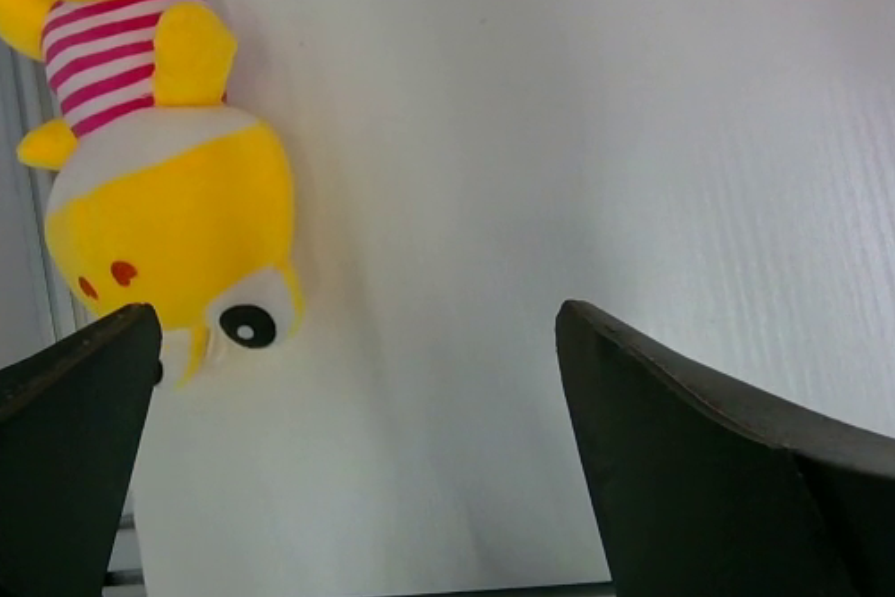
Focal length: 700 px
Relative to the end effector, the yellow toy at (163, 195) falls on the left.
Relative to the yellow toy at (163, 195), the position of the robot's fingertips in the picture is lower.
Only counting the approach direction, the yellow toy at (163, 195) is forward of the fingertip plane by 10 centimeters.
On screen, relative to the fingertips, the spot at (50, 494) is lower.
